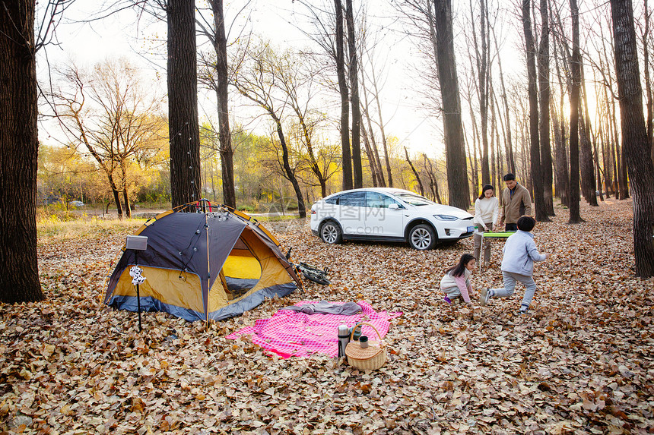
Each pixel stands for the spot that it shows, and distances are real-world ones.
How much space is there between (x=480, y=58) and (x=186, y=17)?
17117 millimetres

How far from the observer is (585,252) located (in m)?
7.89

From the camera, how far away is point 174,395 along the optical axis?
3.35 m

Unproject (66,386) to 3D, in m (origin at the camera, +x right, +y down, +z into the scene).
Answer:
(-2.56, 1.67, 3.47)

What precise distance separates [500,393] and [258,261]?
4.55m

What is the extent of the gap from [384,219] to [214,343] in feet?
20.4

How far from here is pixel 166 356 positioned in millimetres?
4102

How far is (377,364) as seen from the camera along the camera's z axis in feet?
12.0

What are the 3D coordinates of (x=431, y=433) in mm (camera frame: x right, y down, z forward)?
(814, 1688, 2750)

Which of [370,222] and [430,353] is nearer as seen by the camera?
[430,353]

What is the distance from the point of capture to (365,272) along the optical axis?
305 inches

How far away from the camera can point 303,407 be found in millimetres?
3176

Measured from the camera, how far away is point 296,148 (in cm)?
2445

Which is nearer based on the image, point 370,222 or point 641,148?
point 641,148

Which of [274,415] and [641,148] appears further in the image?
[641,148]

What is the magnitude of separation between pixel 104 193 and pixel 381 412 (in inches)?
1028

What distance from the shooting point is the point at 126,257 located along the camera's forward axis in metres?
5.91

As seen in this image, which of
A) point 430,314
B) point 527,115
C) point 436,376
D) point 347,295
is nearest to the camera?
point 436,376

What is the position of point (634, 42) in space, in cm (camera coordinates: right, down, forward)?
(497, -283, 571)

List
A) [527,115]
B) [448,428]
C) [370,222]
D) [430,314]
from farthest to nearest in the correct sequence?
[527,115]
[370,222]
[430,314]
[448,428]

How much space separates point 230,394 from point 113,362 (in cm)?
155

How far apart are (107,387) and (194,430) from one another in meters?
1.20

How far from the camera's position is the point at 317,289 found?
265 inches
